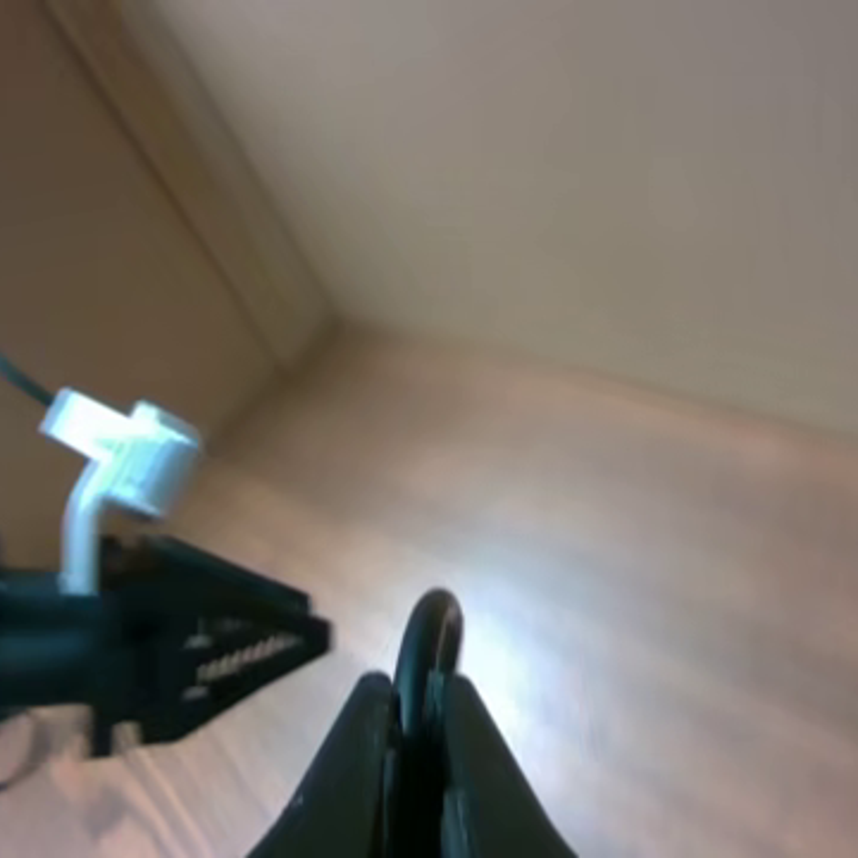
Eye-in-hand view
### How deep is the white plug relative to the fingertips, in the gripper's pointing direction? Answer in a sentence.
Along the gripper's pointing direction, the white plug lies ahead of the fingertips by 7.8 in.

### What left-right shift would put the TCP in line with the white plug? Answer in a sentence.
The horizontal offset in the image from the tool tip to the white plug is 4.4 in to the left.

